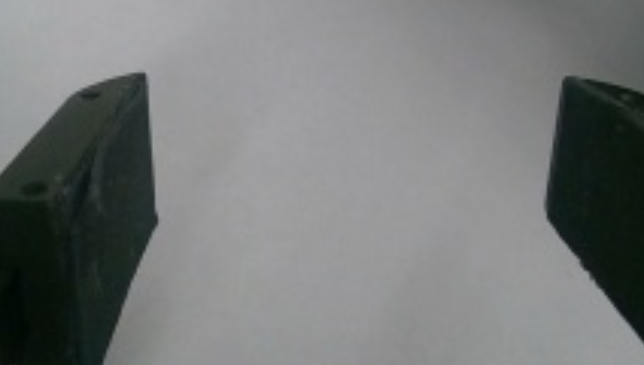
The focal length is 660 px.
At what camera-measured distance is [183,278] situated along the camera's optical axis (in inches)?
6.13

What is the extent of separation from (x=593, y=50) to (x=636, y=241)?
8.22 inches

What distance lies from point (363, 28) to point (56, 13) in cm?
9.8

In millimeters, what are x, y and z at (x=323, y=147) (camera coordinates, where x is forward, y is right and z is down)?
(190, 0, -10)

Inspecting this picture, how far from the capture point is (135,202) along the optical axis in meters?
0.095

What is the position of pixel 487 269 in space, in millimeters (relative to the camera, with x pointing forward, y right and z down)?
(202, 49, 25)

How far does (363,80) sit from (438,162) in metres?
0.035

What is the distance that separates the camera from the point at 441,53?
0.229 metres

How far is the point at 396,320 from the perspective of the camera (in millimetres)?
180

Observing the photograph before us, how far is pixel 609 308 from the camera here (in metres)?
0.221

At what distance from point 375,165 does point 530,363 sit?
0.071 meters

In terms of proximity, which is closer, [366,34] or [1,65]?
[1,65]

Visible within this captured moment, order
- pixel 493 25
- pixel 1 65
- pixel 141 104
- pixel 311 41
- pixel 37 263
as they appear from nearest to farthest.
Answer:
pixel 37 263 < pixel 141 104 < pixel 1 65 < pixel 311 41 < pixel 493 25

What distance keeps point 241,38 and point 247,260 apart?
0.217 ft

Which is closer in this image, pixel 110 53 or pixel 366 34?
pixel 110 53

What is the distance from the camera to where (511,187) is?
0.221 metres

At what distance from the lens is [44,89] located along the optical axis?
15.5 centimetres

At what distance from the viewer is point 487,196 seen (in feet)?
0.703

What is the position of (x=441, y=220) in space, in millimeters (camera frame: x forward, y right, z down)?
(201, 35, 11)

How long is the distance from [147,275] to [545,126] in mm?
156

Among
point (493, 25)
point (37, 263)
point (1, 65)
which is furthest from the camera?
point (493, 25)

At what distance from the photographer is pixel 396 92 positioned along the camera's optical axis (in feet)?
0.694
